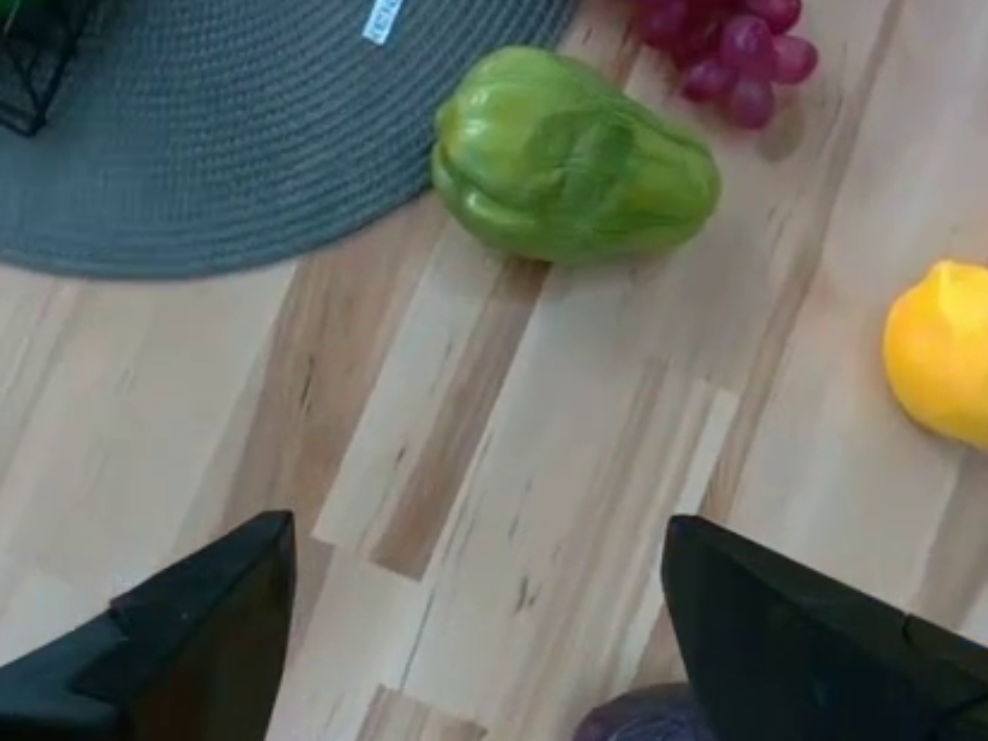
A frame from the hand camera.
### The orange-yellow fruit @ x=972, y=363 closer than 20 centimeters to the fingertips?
no

